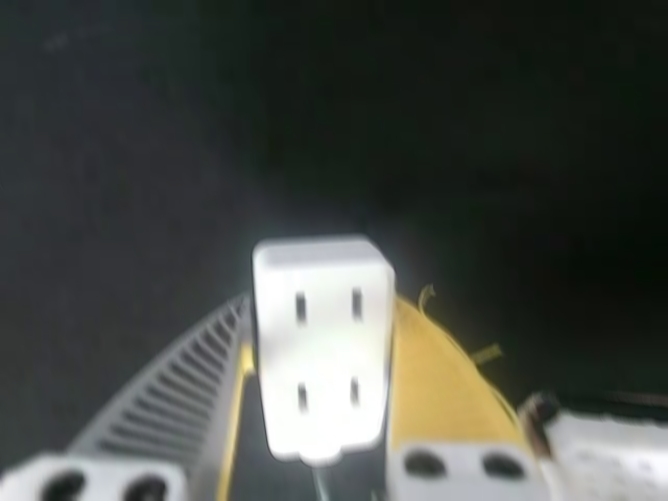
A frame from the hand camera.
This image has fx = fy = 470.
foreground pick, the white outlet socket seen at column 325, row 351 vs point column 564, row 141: The white outlet socket seen at column 325, row 351
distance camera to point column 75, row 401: 7.8 inches
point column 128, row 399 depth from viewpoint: 3.5 inches
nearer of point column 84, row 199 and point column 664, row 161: Point column 664, row 161
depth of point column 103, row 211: 6.7 inches
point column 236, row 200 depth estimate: 6.4 inches
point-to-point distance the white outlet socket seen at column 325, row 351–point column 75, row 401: 5.4 inches
